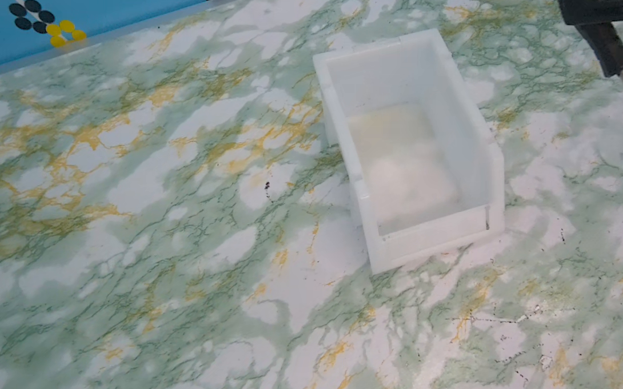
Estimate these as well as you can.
i need the depth for the surface at column 197, row 192
[mm]
Answer:
396 mm, roughly.
i need the depth for the surface at column 223, row 233
[mm]
Answer:
372 mm, roughly.
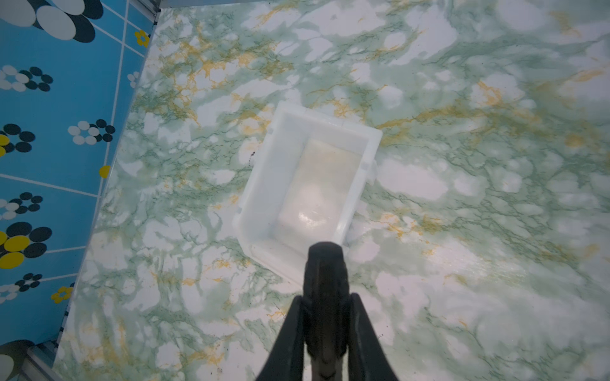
i need the depth for the surface at column 384, row 96
[mm]
Answer:
286 mm, roughly.
i need the depth for the surface at column 560, row 304
[mm]
Answer:
206 mm, roughly.
